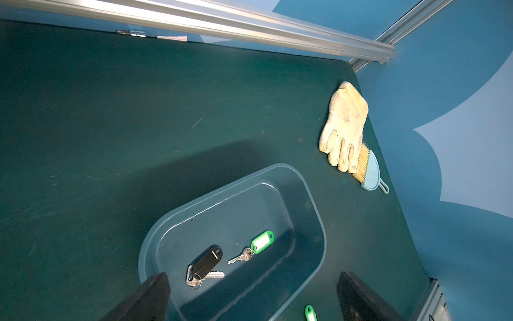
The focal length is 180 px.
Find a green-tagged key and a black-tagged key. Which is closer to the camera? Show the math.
Green-tagged key: pixel (264, 240), depth ≈ 29.9 cm
Black-tagged key: pixel (211, 259), depth ≈ 25.2 cm
Depths: 25.2 < 29.9
Closer to the camera: black-tagged key
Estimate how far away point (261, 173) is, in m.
0.260
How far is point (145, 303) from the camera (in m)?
0.074
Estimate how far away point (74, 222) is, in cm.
19.6
